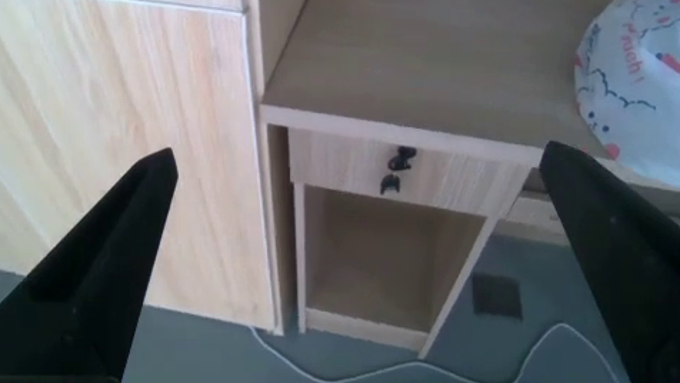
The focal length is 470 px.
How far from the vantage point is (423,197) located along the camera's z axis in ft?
2.00

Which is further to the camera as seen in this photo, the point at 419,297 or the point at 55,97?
the point at 419,297

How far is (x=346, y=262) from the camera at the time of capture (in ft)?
3.39

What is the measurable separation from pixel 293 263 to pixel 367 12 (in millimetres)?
477

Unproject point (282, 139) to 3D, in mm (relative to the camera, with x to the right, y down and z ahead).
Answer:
(-77, -69, 622)

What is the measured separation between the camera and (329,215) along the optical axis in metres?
1.09

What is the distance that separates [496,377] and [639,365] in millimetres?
1036

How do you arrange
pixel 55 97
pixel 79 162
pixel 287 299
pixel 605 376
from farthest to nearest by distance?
1. pixel 605 376
2. pixel 287 299
3. pixel 79 162
4. pixel 55 97

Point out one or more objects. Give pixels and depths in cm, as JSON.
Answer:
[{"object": "cabinet", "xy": [43, 130], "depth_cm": 60.6}]

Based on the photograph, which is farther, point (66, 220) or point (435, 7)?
point (66, 220)

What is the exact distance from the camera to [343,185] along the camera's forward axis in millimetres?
612

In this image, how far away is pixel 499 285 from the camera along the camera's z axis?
114.2 cm

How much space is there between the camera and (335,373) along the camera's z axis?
1006mm

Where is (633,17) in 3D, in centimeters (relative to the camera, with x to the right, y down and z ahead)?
(29.4, -17.5, 48.4)

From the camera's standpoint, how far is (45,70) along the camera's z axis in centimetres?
52.5

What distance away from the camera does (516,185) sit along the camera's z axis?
56.9 centimetres

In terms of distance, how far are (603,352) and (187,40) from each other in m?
1.07

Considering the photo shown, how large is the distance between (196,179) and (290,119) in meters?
0.19
